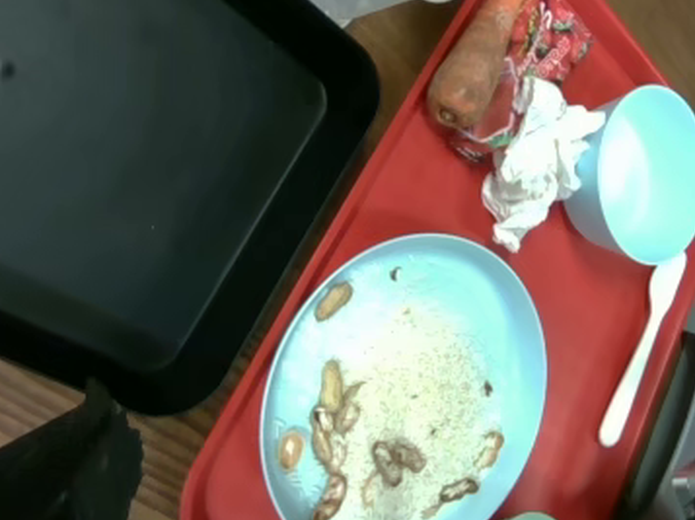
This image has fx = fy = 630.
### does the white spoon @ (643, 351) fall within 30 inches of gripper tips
yes

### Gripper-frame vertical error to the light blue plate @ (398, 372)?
down: 6.5 inches

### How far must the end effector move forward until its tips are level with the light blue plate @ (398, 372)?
around 8.1 inches

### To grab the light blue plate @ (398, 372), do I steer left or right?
left

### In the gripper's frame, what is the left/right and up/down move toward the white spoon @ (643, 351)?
right: 6.0 inches, down: 9.2 inches

